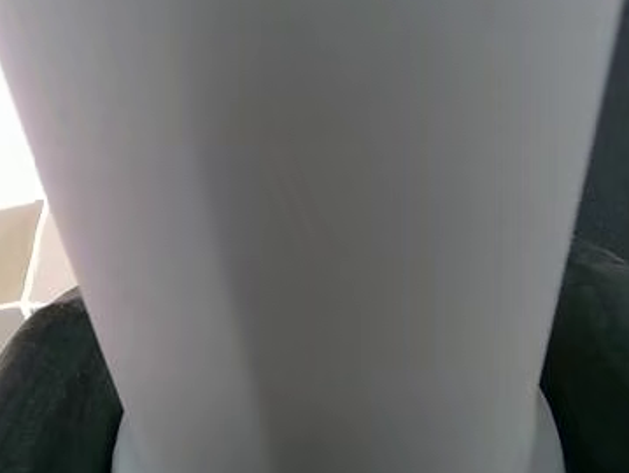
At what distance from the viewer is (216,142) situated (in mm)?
48

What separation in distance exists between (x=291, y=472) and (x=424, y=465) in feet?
0.034

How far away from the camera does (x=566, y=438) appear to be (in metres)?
0.067

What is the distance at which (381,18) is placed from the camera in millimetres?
43

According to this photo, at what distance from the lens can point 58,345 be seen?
0.221 ft

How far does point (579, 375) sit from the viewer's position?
6.6cm

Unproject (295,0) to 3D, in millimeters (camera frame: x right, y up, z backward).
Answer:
(-1, 14, -42)

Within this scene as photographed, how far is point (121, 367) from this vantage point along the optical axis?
0.056 metres

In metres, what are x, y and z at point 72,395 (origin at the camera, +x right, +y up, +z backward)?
(-0.022, -0.014, -0.063)

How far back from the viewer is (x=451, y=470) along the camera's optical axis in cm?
5.7

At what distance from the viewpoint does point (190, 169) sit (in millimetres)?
50

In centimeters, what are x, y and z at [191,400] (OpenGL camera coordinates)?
(-0.9, -1.2, -5.4)

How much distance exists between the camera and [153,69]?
0.046 metres
